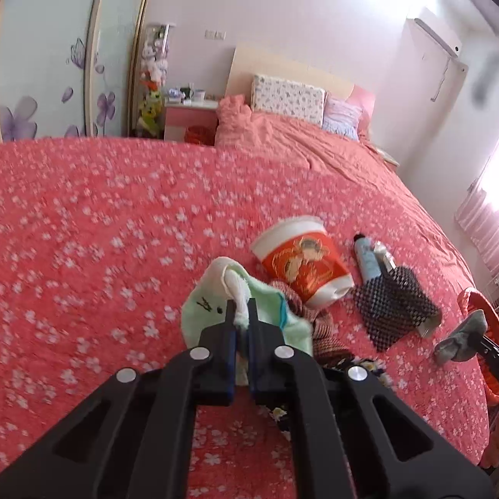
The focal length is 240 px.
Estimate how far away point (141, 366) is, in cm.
14.6
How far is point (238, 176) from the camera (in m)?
0.355
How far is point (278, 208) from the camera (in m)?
0.320
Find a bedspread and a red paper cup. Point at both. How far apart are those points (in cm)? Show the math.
Bedspread: at (73, 251), depth ≈ 19.3 cm
Red paper cup: at (297, 251), depth ≈ 20.9 cm
Offset in the image plane ≈ 21.8 cm
Depth offset = 20.9 − 19.3 = 1.6 cm
Distance = √(offset in the image plane² + depth offset²) = √(21.8² + 1.6²) = 21.9 cm
